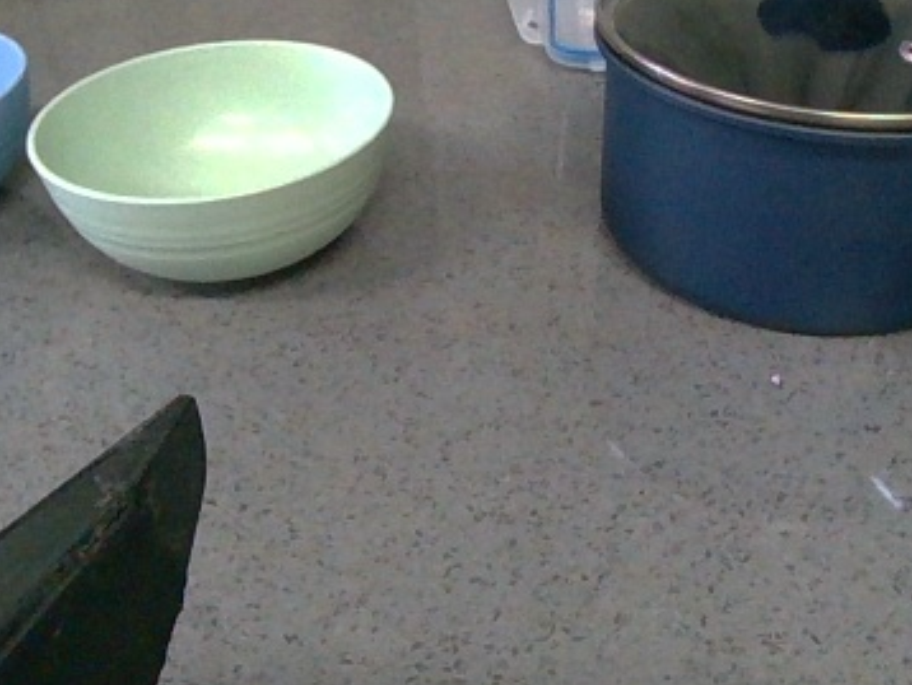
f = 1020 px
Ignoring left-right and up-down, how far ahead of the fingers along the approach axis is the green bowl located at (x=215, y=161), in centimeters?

30.3 centimeters

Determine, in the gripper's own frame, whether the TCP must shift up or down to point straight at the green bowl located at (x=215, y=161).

down

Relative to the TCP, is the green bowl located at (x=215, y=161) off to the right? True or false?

false

